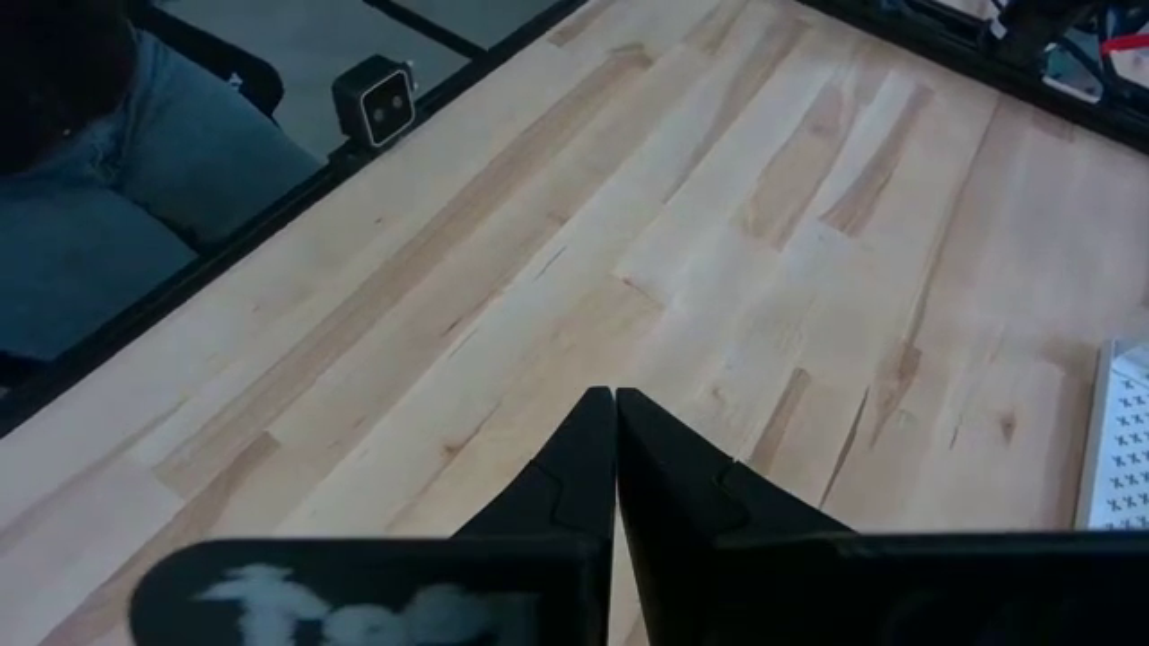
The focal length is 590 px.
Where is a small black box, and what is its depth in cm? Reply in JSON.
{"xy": [372, 88], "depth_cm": 37.7}
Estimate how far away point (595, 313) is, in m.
0.365
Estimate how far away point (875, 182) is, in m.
0.465
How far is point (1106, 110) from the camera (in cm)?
52.5
